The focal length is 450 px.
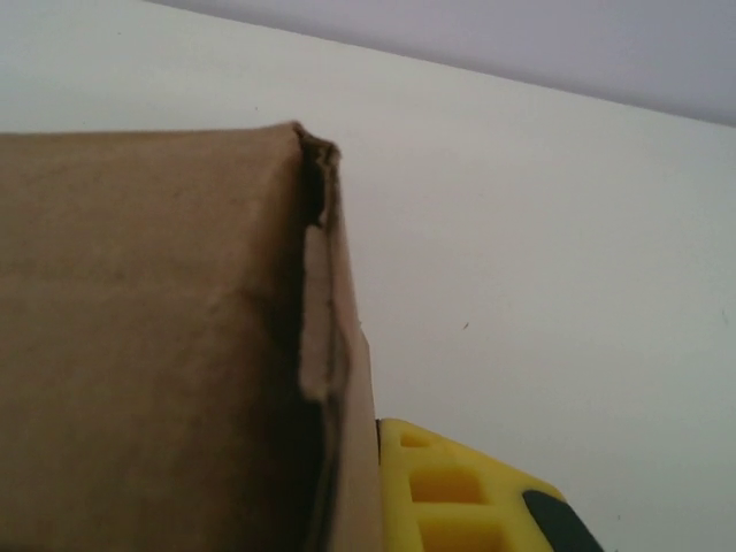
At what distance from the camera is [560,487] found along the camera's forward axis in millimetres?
243

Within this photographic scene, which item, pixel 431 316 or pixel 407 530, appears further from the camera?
pixel 431 316

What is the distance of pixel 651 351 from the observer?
30.1cm

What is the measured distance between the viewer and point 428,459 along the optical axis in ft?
0.239

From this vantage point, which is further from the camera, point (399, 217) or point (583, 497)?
point (399, 217)

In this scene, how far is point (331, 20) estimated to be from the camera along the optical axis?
1.314 feet

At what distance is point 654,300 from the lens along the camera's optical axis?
324 millimetres

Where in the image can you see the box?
(151, 345)

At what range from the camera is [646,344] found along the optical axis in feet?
0.994

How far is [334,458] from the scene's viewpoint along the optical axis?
74 millimetres

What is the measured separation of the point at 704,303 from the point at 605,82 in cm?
24.2

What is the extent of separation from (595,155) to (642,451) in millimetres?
253

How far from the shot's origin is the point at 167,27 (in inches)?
14.74

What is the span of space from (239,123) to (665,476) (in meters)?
0.361

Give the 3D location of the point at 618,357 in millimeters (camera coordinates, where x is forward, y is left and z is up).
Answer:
(294, -163, -54)

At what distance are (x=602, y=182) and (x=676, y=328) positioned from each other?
5.33 inches

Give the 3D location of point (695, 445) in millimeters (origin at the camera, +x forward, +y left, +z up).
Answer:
(271, -198, -104)
